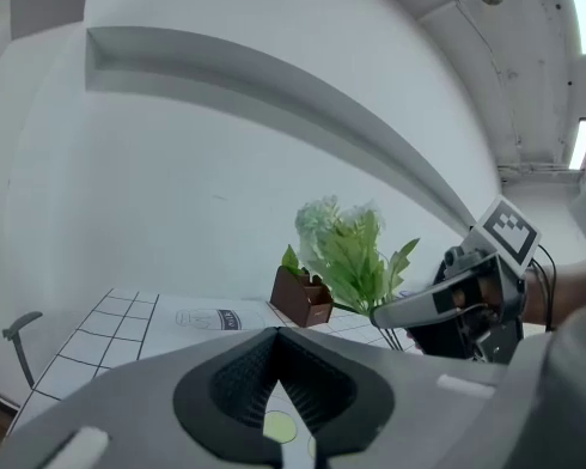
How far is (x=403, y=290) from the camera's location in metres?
1.051

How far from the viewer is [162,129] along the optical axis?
0.425 m

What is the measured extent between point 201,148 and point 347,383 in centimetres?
61.6

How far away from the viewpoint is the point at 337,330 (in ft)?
1.389

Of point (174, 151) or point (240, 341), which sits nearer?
point (240, 341)

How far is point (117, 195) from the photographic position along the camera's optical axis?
15.33 inches

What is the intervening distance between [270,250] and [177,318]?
1.234 feet

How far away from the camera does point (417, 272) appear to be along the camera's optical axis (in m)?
1.110

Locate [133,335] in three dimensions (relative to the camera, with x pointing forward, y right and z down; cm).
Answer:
(20.4, -25.8, 16.4)

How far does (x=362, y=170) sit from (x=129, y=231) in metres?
0.917

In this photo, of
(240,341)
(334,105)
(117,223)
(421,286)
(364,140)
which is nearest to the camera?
(240,341)

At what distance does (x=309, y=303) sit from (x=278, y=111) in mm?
631

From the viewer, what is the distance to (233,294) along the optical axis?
1.892 feet

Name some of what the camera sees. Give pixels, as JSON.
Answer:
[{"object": "flowers", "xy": [349, 256]}]

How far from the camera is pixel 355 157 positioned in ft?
2.453

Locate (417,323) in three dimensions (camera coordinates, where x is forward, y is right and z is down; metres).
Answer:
(0.135, 0.114, 0.078)

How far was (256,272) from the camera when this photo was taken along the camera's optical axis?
60.7 cm

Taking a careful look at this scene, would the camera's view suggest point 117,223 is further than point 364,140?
No
